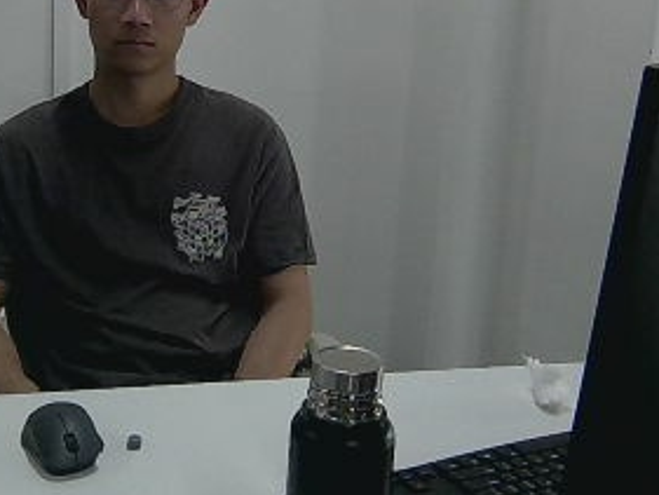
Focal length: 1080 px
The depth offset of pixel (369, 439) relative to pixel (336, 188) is -6.0 ft.
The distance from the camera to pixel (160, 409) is 3.8 ft.
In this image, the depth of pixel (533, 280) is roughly 7.5 ft.
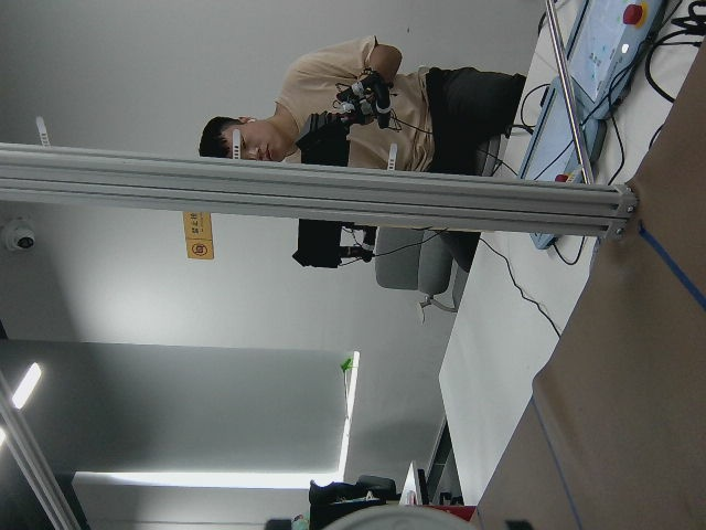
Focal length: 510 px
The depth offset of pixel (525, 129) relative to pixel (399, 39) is -3.8 ft.
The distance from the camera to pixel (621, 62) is 2.6 ft.
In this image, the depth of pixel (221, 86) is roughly 8.0 ft.
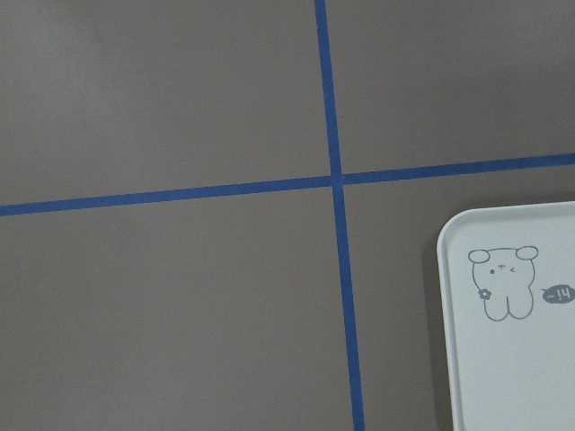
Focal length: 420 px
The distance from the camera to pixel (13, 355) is 1.3 ft.
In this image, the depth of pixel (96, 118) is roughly 1.3 ft.
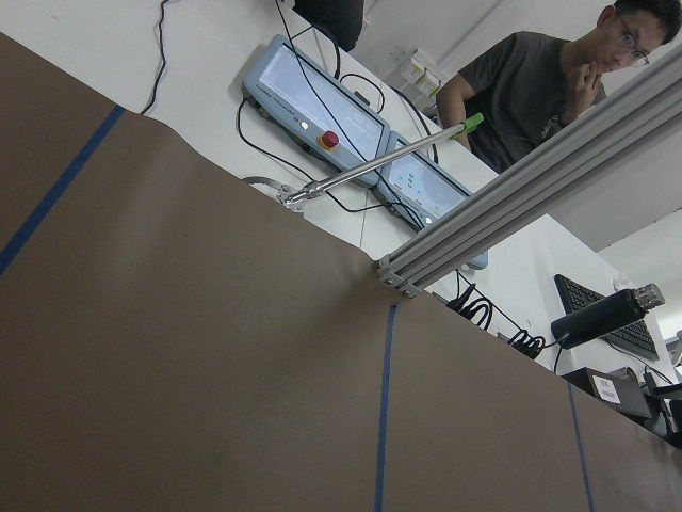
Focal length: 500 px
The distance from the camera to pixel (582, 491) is 2.4 ft.
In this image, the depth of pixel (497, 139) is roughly 5.4 ft.
